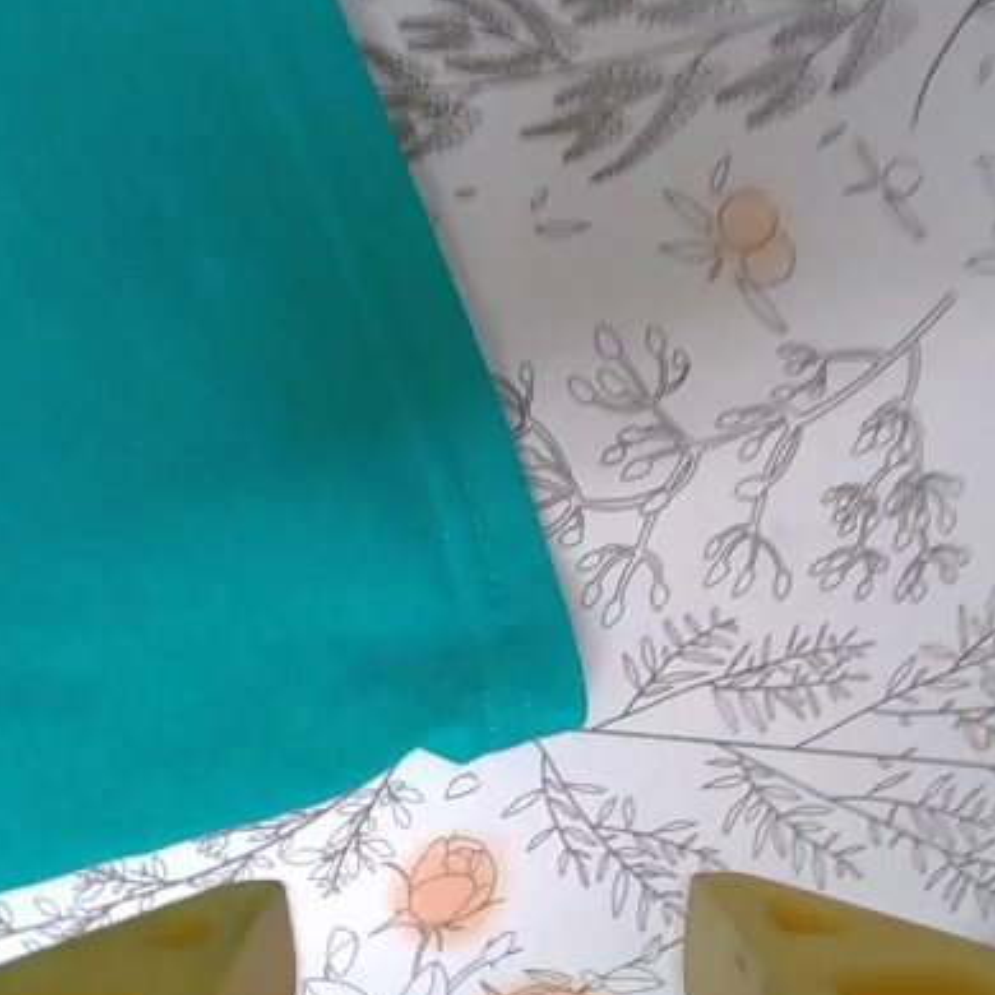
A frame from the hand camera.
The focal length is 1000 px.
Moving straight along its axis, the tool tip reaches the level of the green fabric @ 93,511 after 8.6 centimetres.
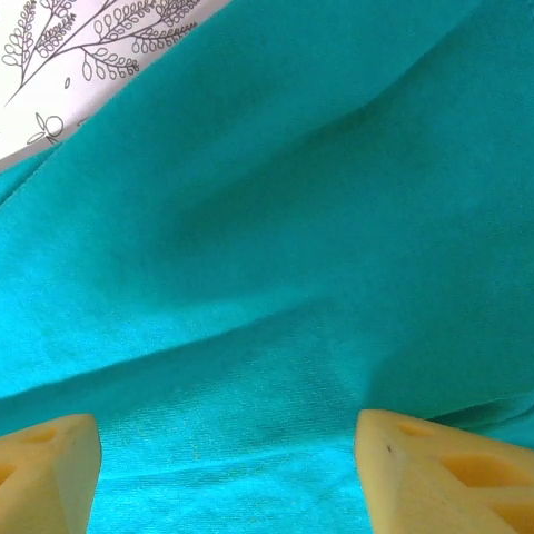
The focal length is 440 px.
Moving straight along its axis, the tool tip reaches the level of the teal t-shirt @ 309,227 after 2.3 centimetres.
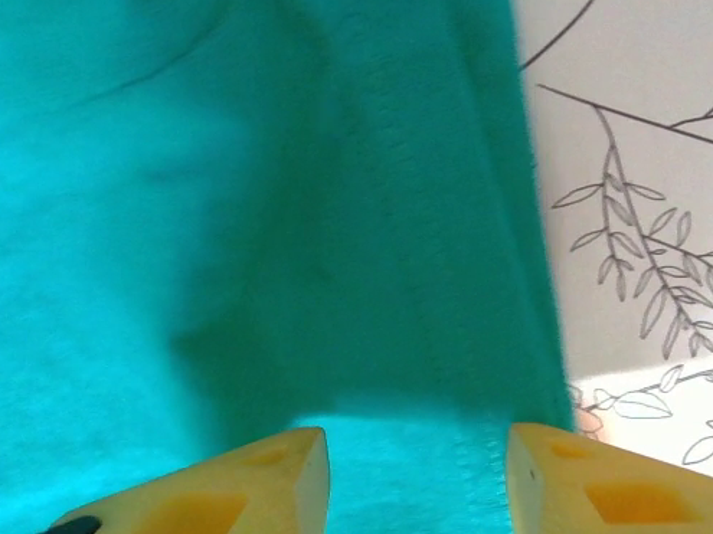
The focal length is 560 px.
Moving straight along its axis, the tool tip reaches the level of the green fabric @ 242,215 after 2.0 centimetres.
